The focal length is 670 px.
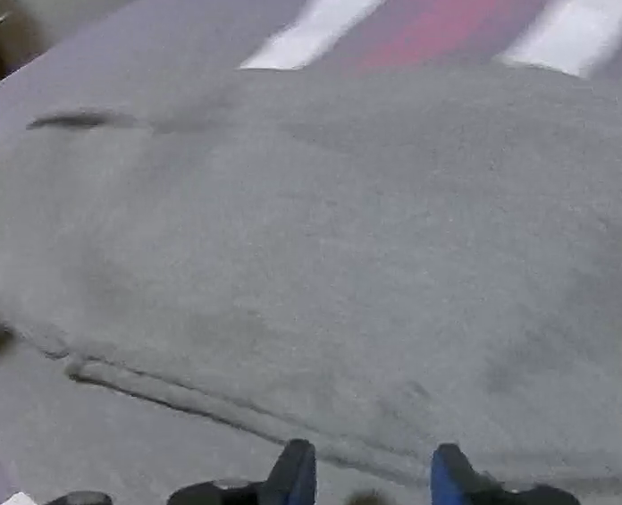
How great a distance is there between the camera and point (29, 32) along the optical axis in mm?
2011

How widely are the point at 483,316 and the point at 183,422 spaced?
10.4cm

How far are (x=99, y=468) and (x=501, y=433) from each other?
0.419 feet

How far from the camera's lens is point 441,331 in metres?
0.21

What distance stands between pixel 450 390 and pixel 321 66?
0.31 meters

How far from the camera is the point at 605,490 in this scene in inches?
6.05

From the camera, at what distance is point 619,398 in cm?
17.8

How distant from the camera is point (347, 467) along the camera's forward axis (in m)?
0.18

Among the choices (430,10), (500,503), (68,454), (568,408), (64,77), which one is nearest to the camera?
(500,503)

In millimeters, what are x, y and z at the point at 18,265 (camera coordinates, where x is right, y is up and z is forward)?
(-150, -4, 319)

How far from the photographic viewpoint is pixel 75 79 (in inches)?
21.86

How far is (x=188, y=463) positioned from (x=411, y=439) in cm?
6.9

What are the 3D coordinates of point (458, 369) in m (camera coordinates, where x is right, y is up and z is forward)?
(0.044, -0.035, 0.193)

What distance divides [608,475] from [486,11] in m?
0.38

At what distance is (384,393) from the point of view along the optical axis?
7.56 inches

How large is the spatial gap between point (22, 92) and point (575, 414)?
22.32 inches

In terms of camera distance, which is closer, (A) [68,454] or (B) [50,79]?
(A) [68,454]

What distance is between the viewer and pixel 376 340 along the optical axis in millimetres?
207

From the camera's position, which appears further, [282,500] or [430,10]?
[430,10]

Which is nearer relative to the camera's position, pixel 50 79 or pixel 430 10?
pixel 430 10

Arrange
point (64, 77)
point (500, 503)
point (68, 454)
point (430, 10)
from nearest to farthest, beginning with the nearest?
point (500, 503) < point (68, 454) < point (430, 10) < point (64, 77)

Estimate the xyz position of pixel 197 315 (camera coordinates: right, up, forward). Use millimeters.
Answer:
(-40, -21, 229)

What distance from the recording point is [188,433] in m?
0.20
